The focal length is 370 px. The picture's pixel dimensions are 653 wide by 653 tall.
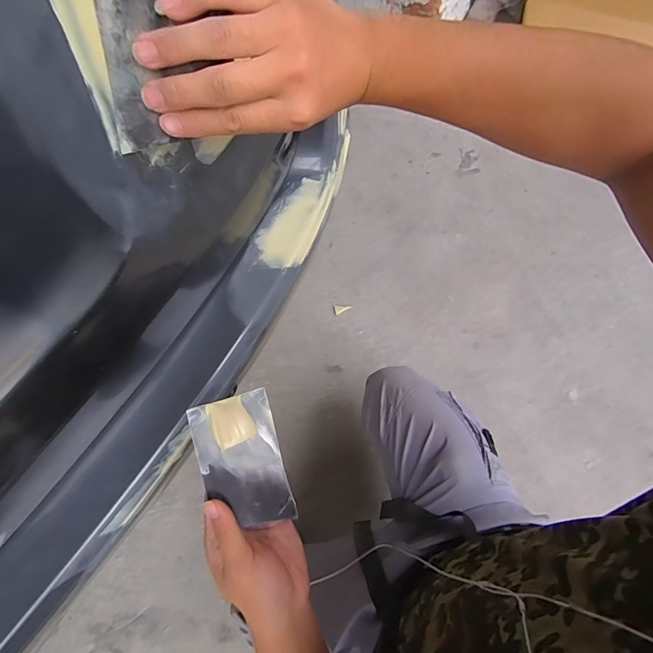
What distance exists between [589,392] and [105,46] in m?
1.157

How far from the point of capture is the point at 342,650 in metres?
0.519

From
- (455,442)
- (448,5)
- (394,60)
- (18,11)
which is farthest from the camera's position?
(448,5)

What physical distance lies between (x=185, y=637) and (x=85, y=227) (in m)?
0.927

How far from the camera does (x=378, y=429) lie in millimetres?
731

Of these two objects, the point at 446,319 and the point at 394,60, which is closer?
the point at 394,60

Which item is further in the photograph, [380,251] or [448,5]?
[448,5]

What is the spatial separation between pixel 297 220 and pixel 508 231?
0.910 metres

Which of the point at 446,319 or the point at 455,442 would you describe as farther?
the point at 446,319

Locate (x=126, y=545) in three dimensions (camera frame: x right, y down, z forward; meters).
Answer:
(-0.464, 0.508, 0.855)

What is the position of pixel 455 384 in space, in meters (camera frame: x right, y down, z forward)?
(0.351, 0.158, 1.005)

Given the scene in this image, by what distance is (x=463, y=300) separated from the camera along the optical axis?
1074 millimetres

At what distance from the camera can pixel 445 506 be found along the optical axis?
0.596 metres

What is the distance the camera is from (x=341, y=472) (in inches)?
35.95

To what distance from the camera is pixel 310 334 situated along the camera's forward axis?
1.057 m

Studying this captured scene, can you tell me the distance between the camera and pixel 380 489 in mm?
860

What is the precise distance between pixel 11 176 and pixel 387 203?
1112 millimetres

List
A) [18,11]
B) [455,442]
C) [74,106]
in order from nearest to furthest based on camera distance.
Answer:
[18,11] → [74,106] → [455,442]

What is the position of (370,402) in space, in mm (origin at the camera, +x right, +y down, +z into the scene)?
(90, 156, 760)

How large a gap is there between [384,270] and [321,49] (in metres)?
0.919

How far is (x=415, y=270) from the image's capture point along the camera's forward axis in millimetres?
1119

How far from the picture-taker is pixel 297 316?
3.534ft

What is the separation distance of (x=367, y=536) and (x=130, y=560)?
58.8 cm
